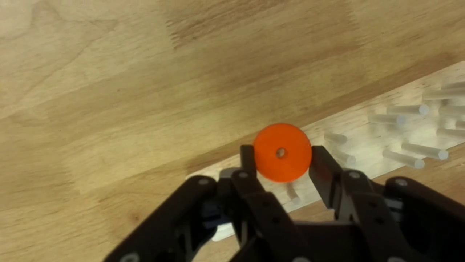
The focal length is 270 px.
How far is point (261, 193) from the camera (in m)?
0.103
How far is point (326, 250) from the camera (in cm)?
8.3
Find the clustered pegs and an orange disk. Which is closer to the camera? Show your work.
Clustered pegs: pixel (424, 150), depth ≈ 18.2 cm
Orange disk: pixel (288, 160), depth ≈ 15.9 cm
Depths: 15.9 < 18.2
Answer: orange disk
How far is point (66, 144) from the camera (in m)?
0.206
